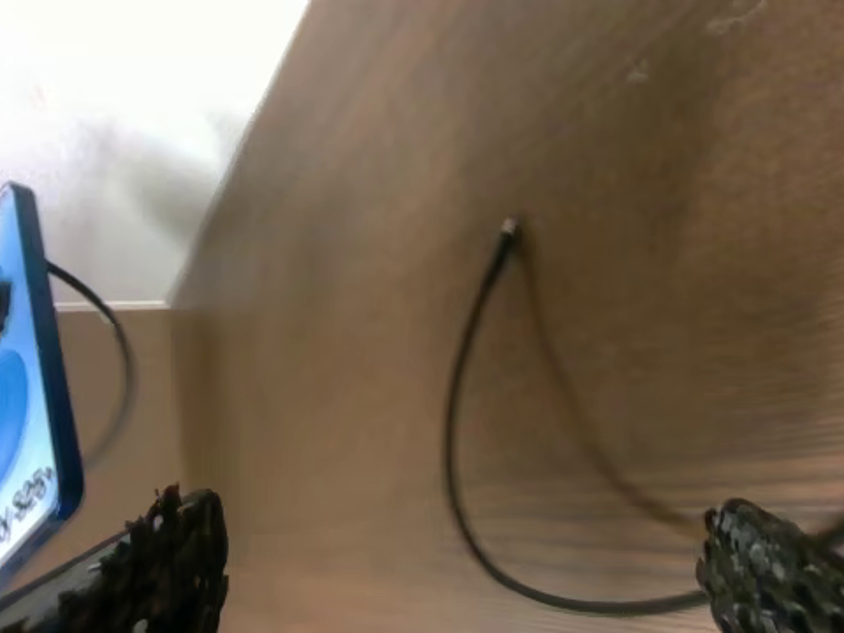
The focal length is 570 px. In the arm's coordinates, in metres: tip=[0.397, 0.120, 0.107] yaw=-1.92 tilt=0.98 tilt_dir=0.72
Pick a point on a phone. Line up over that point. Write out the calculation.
Phone: pixel (13, 477)
Going straight down, the gripper lands at: (795, 431)
Gap right in the picture ≈ -0.169 m
Gap up in the picture ≈ -0.022 m
Picture right, in the arm's axes = (cos(yaw), sin(yaw)) = (cos(-1.92), sin(-1.92)) = (-0.342, -0.940)
Picture up, in the arm's axes = (-sin(yaw), cos(yaw)) = (0.940, -0.342)
Move = gap right · picture right + gap up · picture up = -0.169 · (-0.342, -0.940) + (-0.022) · (0.940, -0.342) = (0.037, 0.166) m
Target = tip + move = (0.397, 0.120) + (0.037, 0.166) = (0.434, 0.286) m
Distance to move = √(0.037² + 0.166²) = 0.170 m
Already lined up (within 0.02 m)? 0.170 ≥ 0.02, so no
